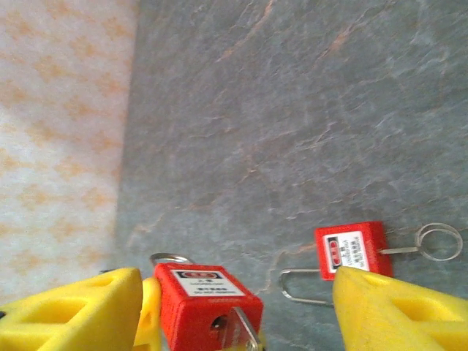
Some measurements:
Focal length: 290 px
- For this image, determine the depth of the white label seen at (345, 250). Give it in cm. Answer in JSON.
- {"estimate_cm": 20.0}
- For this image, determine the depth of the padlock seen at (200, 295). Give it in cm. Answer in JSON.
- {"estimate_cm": 11.4}
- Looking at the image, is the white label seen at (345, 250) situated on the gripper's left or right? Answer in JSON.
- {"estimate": "right"}
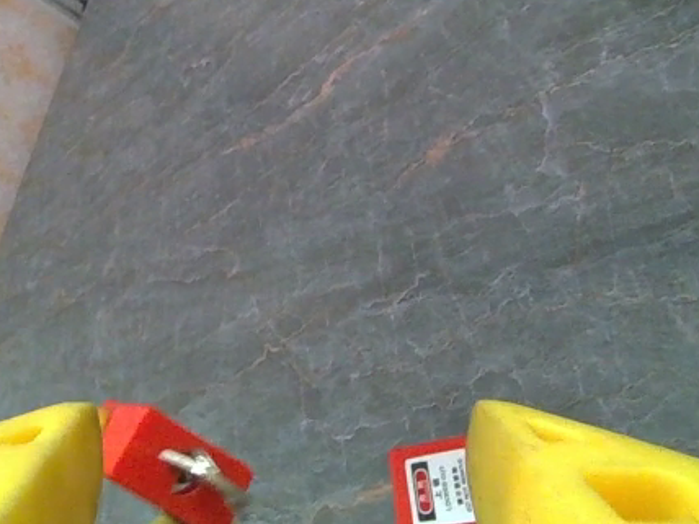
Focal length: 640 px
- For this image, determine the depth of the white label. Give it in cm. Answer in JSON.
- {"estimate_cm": 26.3}
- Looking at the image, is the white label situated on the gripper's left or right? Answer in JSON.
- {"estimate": "right"}
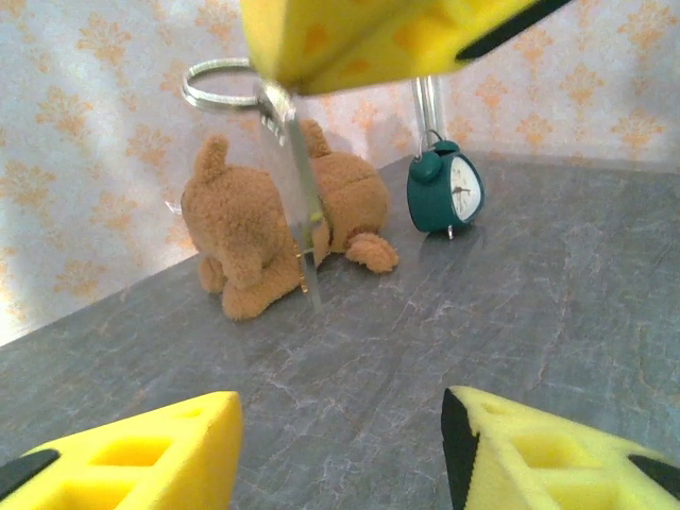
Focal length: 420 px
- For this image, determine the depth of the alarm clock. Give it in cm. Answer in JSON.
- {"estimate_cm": 43.5}
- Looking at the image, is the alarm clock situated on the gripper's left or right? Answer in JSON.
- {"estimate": "right"}
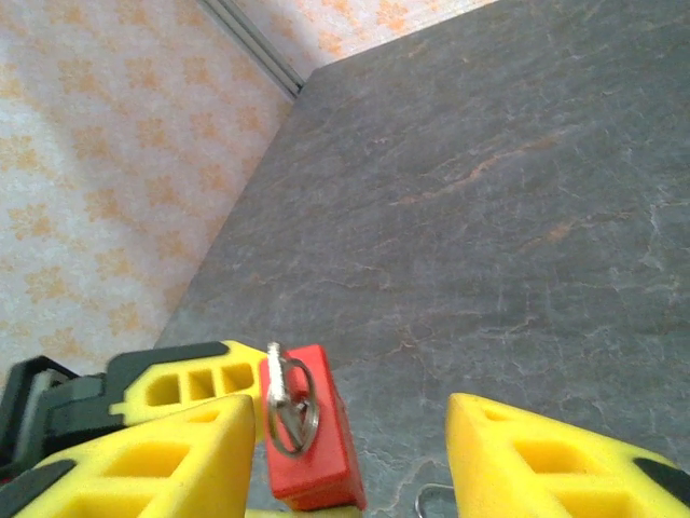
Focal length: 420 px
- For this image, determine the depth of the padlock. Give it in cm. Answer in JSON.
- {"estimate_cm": 10.3}
